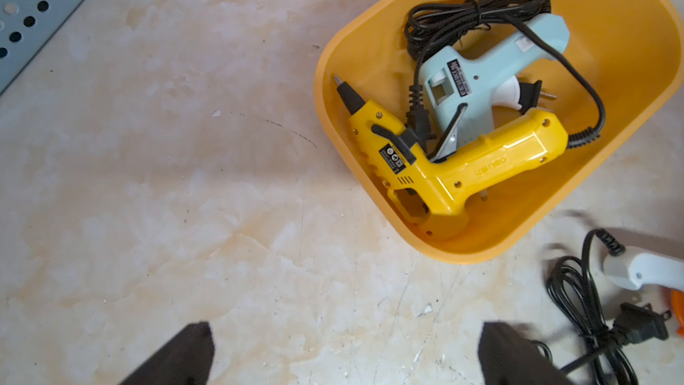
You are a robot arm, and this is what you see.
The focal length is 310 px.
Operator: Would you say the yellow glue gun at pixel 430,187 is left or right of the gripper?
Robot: right
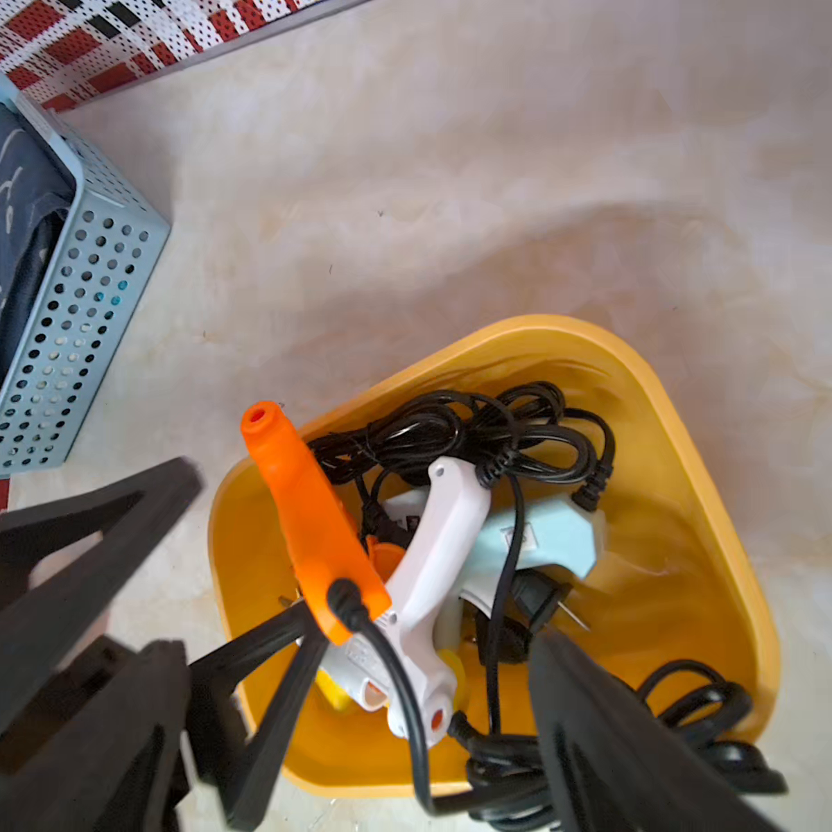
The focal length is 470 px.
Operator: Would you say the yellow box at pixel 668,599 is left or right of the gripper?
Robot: right
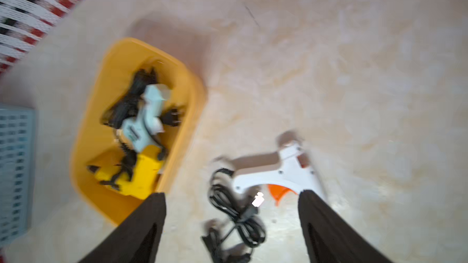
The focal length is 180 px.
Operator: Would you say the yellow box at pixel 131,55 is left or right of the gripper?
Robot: left
